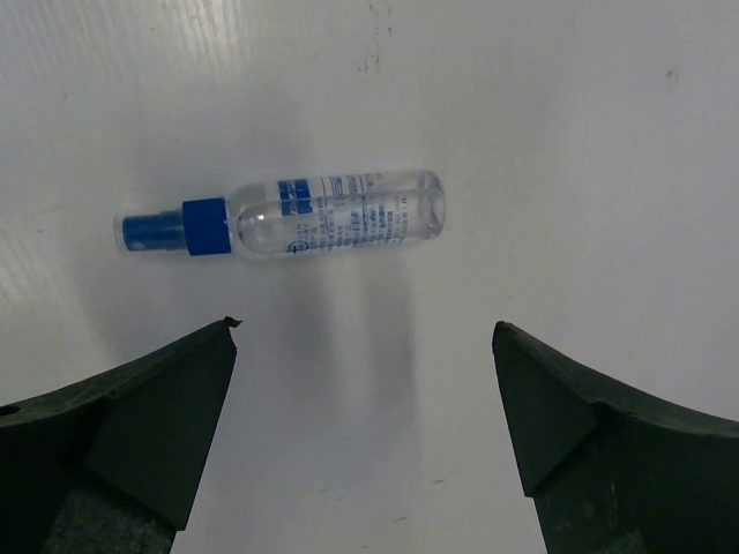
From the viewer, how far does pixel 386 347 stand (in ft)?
0.814

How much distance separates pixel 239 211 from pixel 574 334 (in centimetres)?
22.1

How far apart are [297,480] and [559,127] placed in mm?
243

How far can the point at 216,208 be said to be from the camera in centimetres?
17.7

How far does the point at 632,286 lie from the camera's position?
290 mm

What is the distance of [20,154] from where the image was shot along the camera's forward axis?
16.6 centimetres

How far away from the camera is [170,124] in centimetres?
17.7

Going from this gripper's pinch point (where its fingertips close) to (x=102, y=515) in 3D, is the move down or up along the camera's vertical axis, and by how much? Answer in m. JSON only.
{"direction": "down", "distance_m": 0.024}

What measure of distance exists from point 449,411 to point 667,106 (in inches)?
8.46

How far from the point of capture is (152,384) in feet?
0.317

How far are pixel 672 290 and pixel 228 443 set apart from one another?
0.976ft

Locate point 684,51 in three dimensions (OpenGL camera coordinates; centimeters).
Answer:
(16.2, 11.9, -23.9)

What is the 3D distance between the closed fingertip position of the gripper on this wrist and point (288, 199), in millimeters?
67

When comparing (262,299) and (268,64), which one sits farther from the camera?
(262,299)

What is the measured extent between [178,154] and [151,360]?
10.7 cm

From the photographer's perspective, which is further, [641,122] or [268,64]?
[641,122]

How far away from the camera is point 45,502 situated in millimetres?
67

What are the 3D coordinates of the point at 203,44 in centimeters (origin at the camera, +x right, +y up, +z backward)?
(-6.7, 8.8, -17.1)

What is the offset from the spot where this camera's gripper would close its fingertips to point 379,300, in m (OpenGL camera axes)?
(0.006, 0.005, -0.087)

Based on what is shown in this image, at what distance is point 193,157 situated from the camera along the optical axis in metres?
0.184

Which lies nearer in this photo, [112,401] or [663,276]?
[112,401]

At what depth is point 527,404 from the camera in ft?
0.378

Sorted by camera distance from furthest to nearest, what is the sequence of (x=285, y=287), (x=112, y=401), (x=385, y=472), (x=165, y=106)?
(x=385, y=472) > (x=285, y=287) > (x=165, y=106) > (x=112, y=401)

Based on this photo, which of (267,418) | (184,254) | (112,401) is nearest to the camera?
(112,401)

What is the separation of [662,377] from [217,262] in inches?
12.78

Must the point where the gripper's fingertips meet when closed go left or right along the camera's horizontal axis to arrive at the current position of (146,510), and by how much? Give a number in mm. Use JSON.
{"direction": "left", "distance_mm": 43}

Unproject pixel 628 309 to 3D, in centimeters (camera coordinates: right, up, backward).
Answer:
(16.5, -2.4, -29.7)
